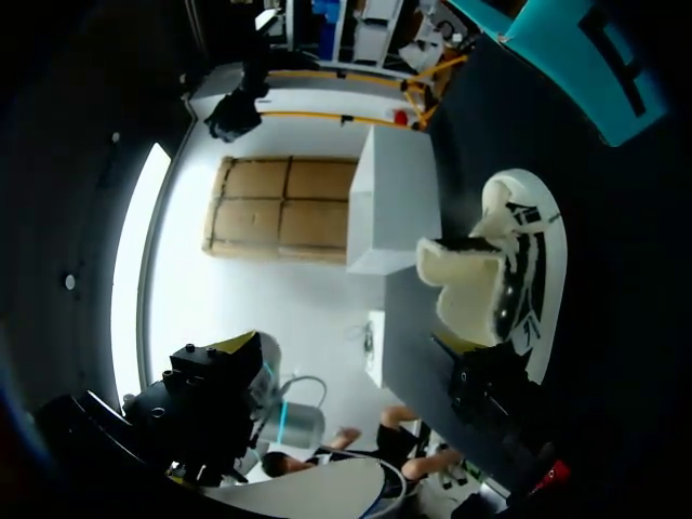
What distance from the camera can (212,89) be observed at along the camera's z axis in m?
1.574

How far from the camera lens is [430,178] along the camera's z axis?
43.8 centimetres

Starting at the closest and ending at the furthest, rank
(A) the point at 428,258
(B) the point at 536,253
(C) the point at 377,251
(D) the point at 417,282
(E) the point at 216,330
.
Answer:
(B) the point at 536,253 → (A) the point at 428,258 → (C) the point at 377,251 → (D) the point at 417,282 → (E) the point at 216,330

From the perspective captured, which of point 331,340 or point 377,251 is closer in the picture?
point 377,251

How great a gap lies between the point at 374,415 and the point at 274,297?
3.928 feet

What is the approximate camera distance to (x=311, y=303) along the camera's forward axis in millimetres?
1562

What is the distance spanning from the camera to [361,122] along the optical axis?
184.7 centimetres

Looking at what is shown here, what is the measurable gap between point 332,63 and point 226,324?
2.427 meters

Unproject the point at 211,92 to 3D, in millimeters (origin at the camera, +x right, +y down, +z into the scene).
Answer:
(-1354, -1650, 1561)

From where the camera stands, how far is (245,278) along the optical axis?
60.62 inches

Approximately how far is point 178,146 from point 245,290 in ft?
5.391

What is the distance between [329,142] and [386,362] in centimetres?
175.1

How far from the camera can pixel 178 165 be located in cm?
163.9

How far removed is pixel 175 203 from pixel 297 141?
4.013 ft

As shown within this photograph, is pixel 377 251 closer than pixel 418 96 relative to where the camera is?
Yes

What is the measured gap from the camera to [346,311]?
5.175 feet

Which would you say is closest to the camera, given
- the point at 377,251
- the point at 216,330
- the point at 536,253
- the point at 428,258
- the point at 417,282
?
the point at 536,253

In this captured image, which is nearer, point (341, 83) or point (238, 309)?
point (238, 309)

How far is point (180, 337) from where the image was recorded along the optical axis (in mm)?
1357

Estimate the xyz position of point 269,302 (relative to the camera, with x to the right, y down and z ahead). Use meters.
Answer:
(-0.534, 0.322, 1.528)

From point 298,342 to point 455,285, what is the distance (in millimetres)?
1472

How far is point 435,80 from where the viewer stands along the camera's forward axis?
62.91 inches

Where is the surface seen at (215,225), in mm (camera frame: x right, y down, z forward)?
(-955, -226, 1482)
